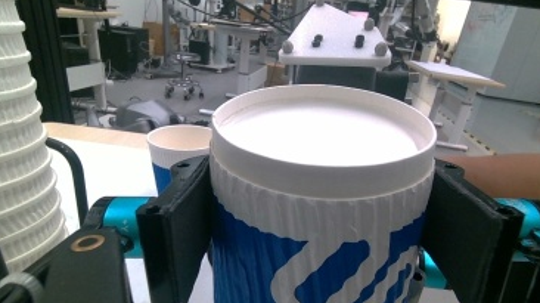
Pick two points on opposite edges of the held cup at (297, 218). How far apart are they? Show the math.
Physical size ≈ 5.3 cm
Edges: (217, 218), (424, 218)
Size in pixels = 424 − 217 = 207 px
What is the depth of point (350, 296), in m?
0.08
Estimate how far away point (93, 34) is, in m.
2.34
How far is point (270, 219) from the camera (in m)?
0.07
